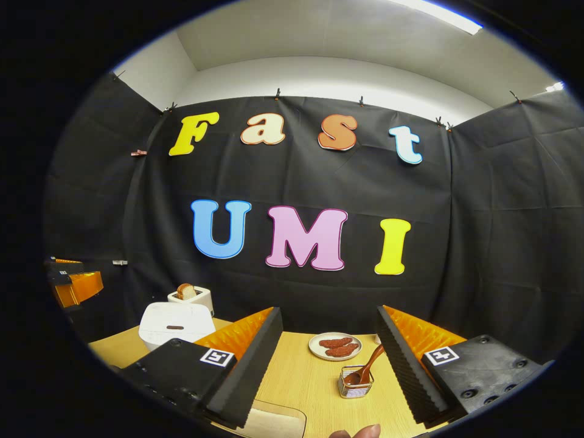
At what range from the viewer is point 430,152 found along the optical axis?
0.87 m

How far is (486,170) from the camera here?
60.0cm

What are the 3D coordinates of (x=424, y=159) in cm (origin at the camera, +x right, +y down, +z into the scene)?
(73.4, -40.3, 86.9)

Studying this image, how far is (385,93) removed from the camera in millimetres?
955

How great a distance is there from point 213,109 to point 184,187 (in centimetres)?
58.5

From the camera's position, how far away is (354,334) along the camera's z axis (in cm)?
79.2

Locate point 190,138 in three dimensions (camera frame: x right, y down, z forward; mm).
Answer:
(-623, -527, 935)

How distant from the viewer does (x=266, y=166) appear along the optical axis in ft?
2.96

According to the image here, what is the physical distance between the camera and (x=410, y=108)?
36.53 inches

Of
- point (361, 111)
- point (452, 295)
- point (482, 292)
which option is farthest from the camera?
point (361, 111)

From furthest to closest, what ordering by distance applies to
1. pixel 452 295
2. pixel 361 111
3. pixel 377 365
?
pixel 361 111, pixel 452 295, pixel 377 365

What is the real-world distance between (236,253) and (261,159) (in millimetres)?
520

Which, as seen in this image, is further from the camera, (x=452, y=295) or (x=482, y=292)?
(x=452, y=295)

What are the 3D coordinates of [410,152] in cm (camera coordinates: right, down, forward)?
(64.2, -43.5, 87.4)

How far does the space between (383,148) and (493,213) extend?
0.71 m

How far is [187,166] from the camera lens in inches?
36.26

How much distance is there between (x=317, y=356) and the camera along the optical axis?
52.1cm

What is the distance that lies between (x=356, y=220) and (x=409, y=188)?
1.193 feet

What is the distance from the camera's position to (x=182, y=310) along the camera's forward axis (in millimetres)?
519

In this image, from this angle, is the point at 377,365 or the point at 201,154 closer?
the point at 377,365

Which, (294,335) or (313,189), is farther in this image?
(313,189)

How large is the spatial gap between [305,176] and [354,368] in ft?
2.98

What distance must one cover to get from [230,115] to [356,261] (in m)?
1.14
